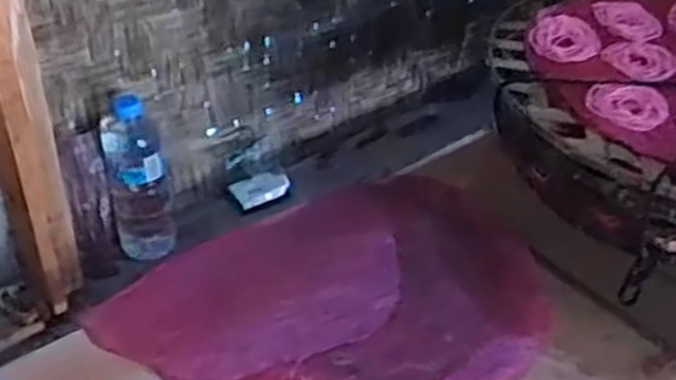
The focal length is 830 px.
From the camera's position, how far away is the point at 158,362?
855 mm

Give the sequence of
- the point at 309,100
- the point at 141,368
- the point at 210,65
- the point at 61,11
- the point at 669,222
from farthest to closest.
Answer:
the point at 309,100 > the point at 210,65 > the point at 61,11 > the point at 141,368 > the point at 669,222

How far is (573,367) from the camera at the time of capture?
0.80m

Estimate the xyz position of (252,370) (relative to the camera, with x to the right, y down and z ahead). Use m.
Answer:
(-0.083, 0.177, 0.824)

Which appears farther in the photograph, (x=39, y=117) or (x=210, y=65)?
(x=210, y=65)

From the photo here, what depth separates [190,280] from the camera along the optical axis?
3.221 ft

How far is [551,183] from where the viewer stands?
816 millimetres

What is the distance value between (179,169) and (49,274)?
244 mm

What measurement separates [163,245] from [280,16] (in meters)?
0.34

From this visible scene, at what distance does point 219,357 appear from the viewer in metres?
0.84

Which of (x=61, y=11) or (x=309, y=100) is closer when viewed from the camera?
(x=61, y=11)

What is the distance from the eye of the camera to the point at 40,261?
0.93 meters

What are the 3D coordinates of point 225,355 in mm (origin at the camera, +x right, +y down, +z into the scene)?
(-111, 165, 845)

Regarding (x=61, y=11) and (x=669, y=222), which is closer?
(x=669, y=222)

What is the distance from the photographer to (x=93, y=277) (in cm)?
103.5

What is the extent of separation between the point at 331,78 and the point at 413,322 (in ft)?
1.64

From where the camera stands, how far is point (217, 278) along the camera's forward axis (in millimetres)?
960

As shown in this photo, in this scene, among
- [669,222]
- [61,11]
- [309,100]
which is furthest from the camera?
[309,100]

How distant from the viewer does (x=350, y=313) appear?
34.33 inches

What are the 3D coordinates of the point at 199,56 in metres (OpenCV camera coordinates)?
(-0.173, -0.167, 1.070)

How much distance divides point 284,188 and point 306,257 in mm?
218

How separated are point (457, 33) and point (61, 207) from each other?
2.412 ft

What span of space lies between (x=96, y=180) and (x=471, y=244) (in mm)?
451
